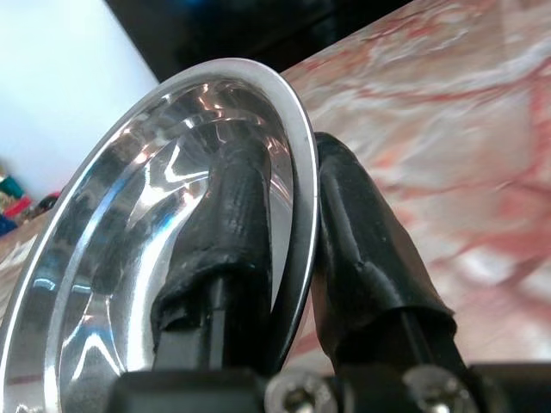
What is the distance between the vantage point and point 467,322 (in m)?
0.180

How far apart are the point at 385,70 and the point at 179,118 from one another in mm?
441

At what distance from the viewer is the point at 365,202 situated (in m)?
0.065

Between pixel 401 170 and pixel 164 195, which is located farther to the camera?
pixel 401 170

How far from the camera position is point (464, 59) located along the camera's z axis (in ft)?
1.357

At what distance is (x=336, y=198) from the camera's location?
6.6 cm

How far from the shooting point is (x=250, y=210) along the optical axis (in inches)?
2.48

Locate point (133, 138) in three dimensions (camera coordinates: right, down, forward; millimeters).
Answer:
(-68, -30, 165)

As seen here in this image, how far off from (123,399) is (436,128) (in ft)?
1.172

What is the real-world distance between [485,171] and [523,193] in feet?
0.124

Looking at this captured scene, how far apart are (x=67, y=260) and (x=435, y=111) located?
354 mm

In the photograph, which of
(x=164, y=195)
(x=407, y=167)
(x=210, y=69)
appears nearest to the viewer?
(x=210, y=69)

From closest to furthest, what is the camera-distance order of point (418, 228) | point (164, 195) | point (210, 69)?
point (210, 69), point (164, 195), point (418, 228)

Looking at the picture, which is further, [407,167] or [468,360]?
[407,167]

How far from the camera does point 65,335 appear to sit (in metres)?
0.156

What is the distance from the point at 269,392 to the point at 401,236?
1.39 inches

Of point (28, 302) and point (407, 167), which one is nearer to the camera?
point (28, 302)

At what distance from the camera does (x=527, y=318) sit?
6.64 inches

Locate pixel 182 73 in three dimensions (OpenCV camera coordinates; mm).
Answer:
(-39, -55, 148)

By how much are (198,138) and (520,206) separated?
21.0 centimetres

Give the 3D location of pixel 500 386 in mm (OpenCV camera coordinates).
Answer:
(34, 28, 52)

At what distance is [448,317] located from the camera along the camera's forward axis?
66 millimetres

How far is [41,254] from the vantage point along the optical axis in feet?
0.536
